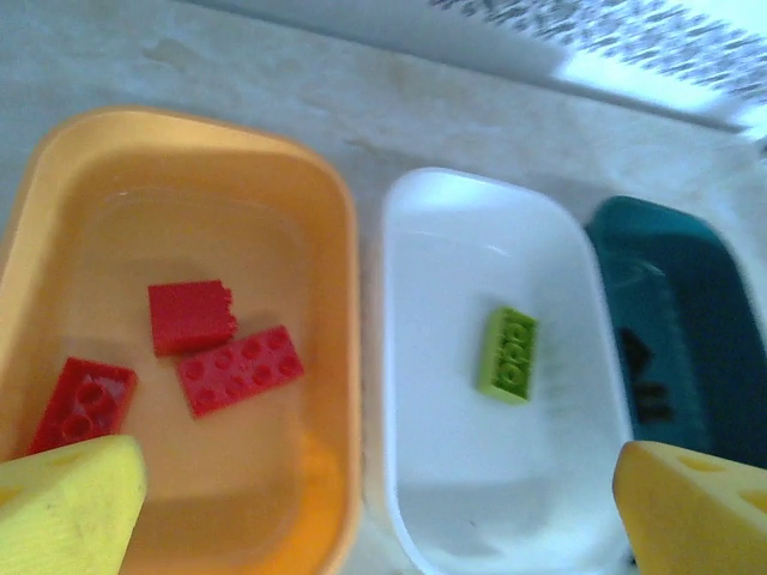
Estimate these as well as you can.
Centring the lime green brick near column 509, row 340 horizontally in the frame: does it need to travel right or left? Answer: left
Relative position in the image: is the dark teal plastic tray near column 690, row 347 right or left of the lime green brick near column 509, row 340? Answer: right
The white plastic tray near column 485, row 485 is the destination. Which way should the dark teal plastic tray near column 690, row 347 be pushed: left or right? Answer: left
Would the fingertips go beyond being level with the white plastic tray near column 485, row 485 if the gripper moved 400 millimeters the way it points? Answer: Yes
